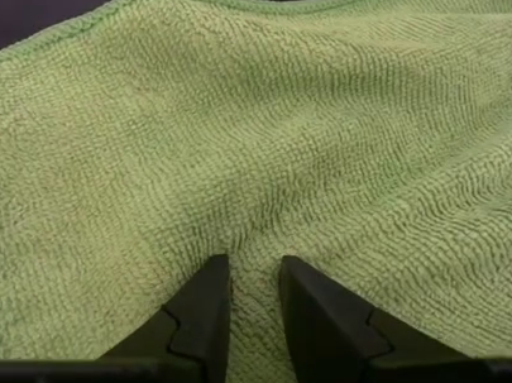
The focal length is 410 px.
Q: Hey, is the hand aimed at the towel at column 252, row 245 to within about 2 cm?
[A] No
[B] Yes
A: [B] Yes
